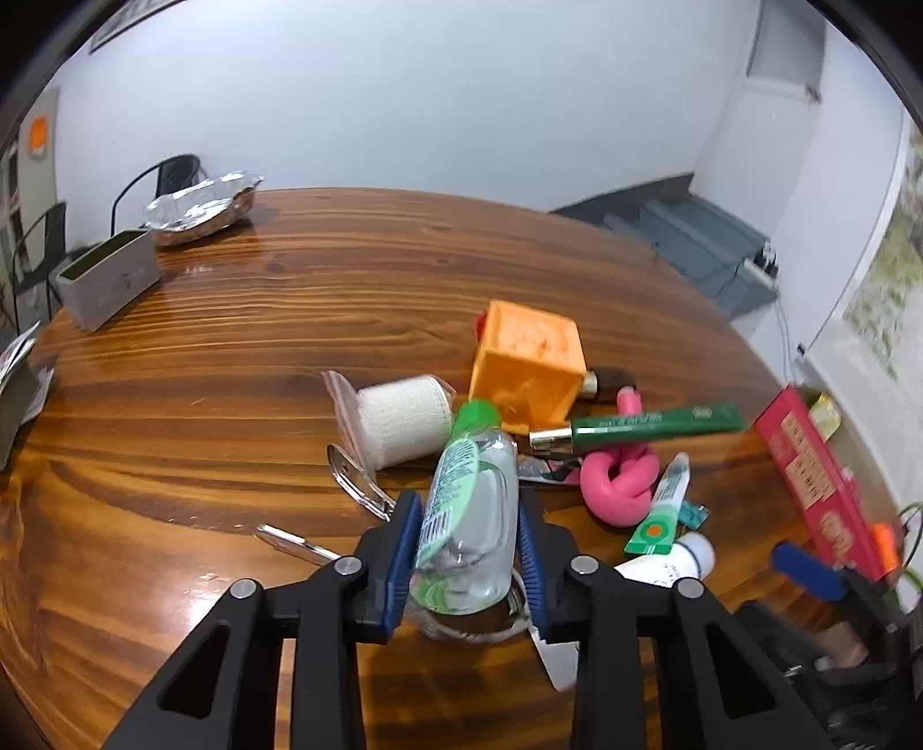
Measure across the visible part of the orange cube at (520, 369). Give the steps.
Physical size ~ 5.7 cm
Edges: (475, 358), (581, 385)
Size in the image = sqrt((581 - 475)**2 + (385 - 358)**2) = 109 px
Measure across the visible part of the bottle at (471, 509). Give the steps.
Physical size ~ 2.9 cm
Edges: (427, 500), (516, 518)
Size in the image = sqrt((516 - 427)**2 + (518 - 500)**2) = 91 px
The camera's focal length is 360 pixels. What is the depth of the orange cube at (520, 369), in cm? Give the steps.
Depth = focal length * physical size / size in the image = 360 * 5.7 / 109 = 18.8 cm
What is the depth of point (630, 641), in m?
0.052
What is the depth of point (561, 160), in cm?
143.9
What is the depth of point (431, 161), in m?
1.417
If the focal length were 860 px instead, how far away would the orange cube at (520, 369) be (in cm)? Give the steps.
Depth = focal length * physical size / size in the image = 860 * 5.7 / 109 = 45.0 cm
